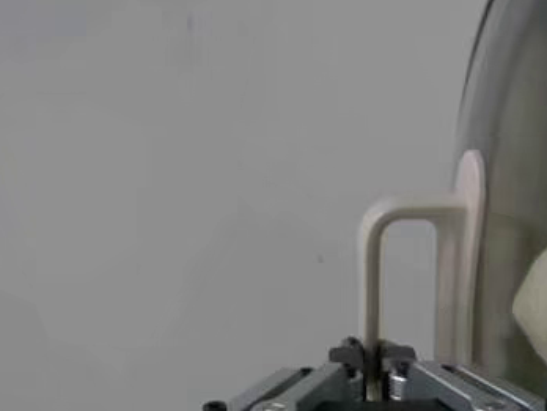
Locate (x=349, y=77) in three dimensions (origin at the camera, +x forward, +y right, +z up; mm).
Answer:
(507, 76, 124)

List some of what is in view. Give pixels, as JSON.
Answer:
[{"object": "clear glass cover", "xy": [527, 125]}]

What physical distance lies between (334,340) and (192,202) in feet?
0.661

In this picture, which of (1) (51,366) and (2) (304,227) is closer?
(2) (304,227)

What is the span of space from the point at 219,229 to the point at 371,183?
0.160 meters

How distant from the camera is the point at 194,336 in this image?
0.544 m

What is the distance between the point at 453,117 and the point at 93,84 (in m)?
0.358

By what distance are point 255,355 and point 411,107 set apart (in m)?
0.297

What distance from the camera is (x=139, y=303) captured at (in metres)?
0.553

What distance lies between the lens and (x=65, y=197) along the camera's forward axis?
55.7 cm

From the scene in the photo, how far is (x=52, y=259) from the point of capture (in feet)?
1.853

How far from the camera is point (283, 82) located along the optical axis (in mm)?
515

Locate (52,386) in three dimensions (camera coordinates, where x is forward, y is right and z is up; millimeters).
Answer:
(574, -233, -193)

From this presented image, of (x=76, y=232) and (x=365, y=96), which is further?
(x=76, y=232)

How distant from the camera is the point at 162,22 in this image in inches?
20.76

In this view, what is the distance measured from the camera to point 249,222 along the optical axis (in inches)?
20.82

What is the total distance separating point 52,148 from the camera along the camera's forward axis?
0.556m
